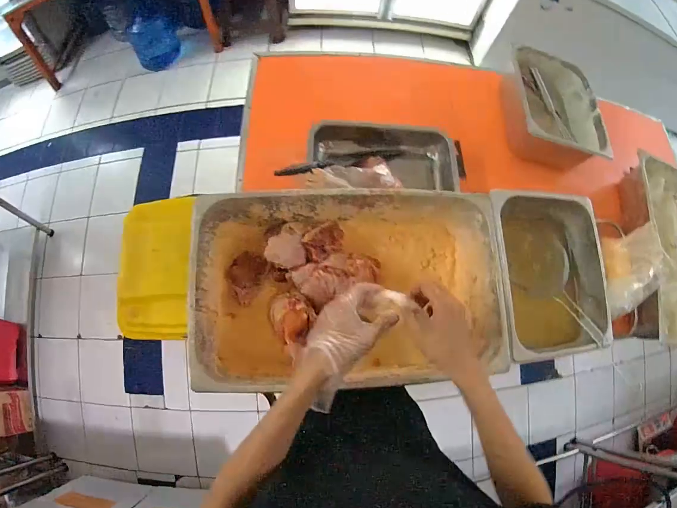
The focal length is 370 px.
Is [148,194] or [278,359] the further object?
[148,194]

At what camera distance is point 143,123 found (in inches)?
69.01

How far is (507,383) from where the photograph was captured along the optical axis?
149.0 centimetres

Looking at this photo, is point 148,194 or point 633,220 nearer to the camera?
point 633,220

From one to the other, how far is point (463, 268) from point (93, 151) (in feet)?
6.199

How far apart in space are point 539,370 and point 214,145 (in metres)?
1.839

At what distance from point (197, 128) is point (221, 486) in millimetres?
1740

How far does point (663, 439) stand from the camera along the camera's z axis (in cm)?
125.6

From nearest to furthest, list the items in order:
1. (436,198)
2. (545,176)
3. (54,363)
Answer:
(436,198) → (545,176) → (54,363)

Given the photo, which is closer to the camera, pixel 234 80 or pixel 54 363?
pixel 54 363

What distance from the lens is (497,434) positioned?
15.30 inches

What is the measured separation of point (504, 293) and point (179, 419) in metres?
1.369

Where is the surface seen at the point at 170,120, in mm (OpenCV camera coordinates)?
(-910, -725, 1739)

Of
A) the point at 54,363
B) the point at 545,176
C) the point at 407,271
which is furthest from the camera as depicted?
the point at 54,363

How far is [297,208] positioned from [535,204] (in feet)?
1.650

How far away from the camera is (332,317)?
0.470m

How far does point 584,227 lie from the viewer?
0.659 m

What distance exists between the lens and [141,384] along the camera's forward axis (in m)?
1.333

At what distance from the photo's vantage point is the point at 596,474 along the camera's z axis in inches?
43.91

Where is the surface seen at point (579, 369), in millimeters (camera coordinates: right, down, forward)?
(1181, 555, 1468)

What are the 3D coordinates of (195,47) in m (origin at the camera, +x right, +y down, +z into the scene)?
(-0.823, -1.167, 1.724)

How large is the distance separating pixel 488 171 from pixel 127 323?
1009mm

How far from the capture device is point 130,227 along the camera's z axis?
88.5 cm
